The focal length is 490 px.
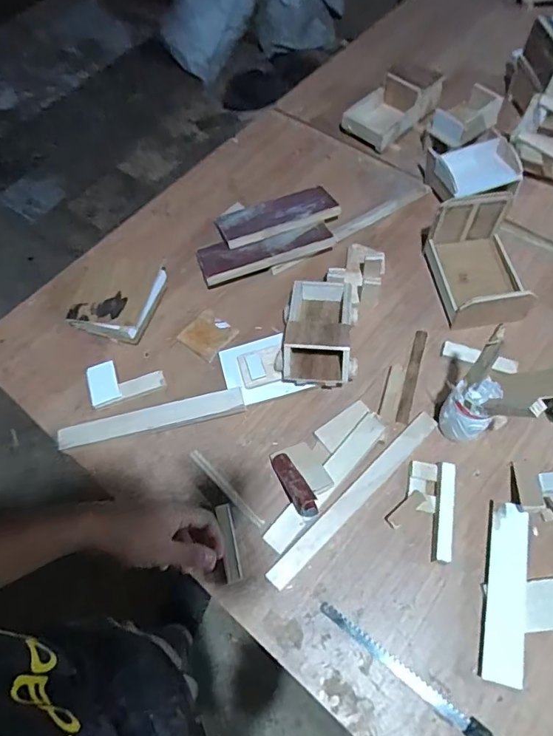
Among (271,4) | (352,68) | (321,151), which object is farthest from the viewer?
(271,4)

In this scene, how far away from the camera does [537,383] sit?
0.710 m

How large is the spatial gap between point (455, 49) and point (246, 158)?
537 mm

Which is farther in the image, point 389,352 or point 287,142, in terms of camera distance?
point 287,142

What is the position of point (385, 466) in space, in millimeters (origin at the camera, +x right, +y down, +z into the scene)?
(151, 136, 683)

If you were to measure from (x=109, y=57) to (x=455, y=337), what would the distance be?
89.11 inches

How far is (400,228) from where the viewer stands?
881mm

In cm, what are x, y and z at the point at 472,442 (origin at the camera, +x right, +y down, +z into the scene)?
(27.7, 10.5, 70.0)

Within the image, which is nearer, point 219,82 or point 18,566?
point 18,566

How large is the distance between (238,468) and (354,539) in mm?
186

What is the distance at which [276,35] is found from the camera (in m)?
2.166

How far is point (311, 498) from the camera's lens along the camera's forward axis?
2.009ft

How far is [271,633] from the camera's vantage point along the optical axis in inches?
23.85

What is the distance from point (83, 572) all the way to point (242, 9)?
2.332 m

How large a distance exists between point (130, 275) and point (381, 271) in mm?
419

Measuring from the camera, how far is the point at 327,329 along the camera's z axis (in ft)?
2.273

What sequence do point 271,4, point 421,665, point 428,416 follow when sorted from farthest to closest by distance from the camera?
point 271,4, point 428,416, point 421,665

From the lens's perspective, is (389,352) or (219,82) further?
(219,82)

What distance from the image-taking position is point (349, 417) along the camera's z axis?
2.329 ft

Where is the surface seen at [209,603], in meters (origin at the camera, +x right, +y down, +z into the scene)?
(-0.169, 0.595, 1.249)

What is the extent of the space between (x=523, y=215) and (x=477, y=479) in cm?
50.0

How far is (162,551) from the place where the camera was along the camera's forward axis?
46.3 centimetres

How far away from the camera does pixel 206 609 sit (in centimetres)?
125.3
